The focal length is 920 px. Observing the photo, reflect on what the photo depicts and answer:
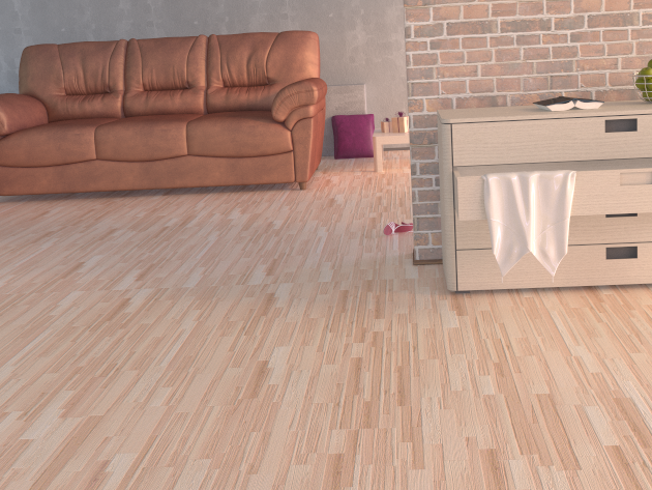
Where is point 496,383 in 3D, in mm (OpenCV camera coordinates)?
(439, 357, 2377)

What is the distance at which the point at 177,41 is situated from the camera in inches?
244

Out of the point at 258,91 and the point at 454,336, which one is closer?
the point at 454,336

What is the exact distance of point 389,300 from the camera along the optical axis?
3.16 m

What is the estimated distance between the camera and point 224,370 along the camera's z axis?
2.61 m

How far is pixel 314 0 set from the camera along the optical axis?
22.9 ft

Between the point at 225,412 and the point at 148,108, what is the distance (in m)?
4.09

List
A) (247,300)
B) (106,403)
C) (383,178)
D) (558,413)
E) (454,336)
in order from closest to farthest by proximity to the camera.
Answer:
(558,413) → (106,403) → (454,336) → (247,300) → (383,178)

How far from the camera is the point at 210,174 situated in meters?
5.56

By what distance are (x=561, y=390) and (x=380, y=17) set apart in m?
5.11

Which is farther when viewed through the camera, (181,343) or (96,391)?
(181,343)

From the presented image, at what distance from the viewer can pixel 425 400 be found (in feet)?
7.55

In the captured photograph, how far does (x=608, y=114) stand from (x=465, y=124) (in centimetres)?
47

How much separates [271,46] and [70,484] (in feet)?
14.8

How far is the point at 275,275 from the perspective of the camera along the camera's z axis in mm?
3604

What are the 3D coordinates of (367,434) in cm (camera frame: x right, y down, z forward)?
(10, 43, 213)

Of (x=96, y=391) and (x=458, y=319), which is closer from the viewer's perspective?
(x=96, y=391)

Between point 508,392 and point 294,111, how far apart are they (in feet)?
11.1

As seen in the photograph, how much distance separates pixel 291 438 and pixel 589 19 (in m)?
2.06

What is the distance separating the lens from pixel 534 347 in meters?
2.62

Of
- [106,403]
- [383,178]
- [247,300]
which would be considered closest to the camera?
[106,403]

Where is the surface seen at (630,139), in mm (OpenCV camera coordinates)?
(1012, -350, 2999)

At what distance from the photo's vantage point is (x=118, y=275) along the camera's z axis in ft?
12.3
